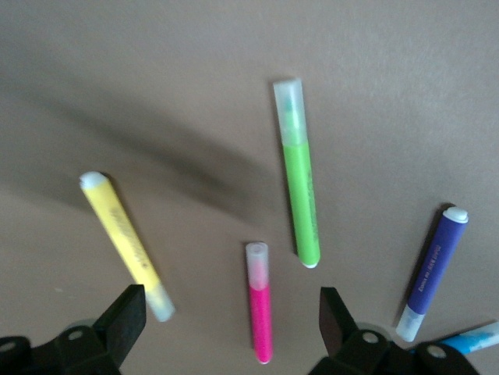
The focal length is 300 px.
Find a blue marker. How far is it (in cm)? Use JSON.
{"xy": [475, 341], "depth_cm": 27.1}
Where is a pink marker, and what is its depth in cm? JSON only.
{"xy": [260, 314], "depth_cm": 24.5}
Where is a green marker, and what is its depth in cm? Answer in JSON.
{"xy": [300, 184], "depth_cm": 18.6}
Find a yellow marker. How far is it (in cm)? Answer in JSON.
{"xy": [125, 243], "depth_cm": 20.7}
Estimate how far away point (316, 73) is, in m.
0.166
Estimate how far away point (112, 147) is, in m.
0.185
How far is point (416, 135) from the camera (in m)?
0.183
